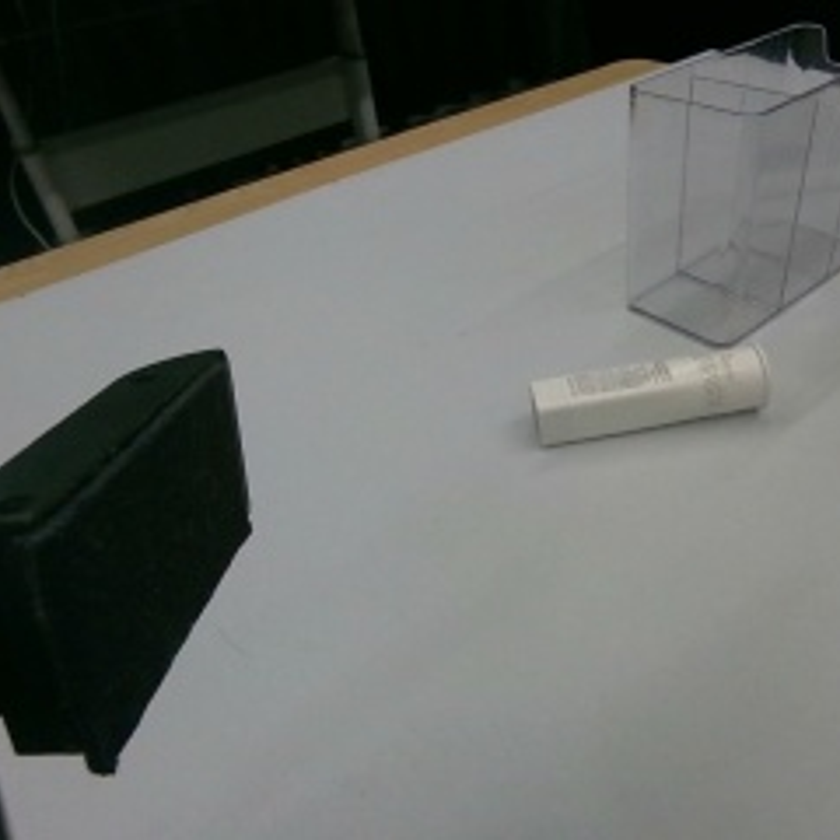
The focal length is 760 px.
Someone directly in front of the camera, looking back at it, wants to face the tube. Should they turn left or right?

Left

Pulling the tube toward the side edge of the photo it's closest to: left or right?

Right

